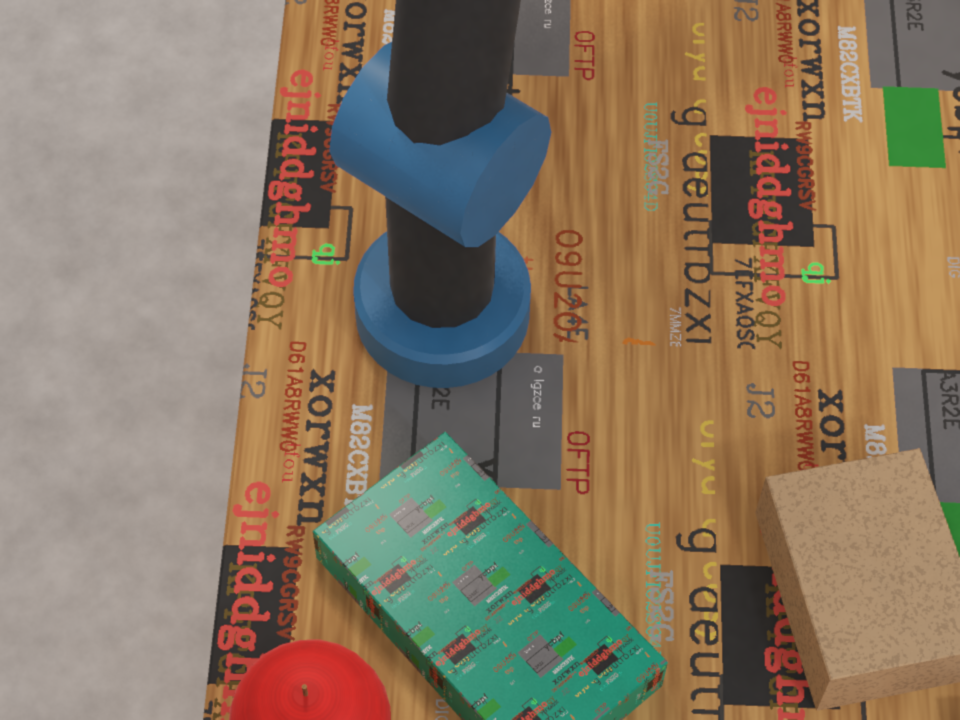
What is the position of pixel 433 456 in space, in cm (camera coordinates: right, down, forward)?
(-2.5, 5.3, 108.7)

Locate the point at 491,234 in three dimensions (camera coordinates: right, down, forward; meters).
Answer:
(0.006, -0.065, 1.038)

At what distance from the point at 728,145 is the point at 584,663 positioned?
0.374m

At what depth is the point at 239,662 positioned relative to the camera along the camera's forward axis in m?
1.063

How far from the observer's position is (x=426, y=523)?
1.067 m

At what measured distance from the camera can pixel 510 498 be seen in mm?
1114

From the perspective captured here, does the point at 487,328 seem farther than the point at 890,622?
Yes

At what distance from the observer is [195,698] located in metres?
2.004

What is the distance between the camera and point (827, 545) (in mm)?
1052

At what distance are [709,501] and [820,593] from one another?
0.101 m

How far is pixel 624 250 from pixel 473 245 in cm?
19.7

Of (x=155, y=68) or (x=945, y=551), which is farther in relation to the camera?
(x=155, y=68)

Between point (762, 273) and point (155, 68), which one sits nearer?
point (762, 273)

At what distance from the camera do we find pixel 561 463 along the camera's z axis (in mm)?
1126

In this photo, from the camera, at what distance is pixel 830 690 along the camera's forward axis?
1.028 meters

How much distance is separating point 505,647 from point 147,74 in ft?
4.979

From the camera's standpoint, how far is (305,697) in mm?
974
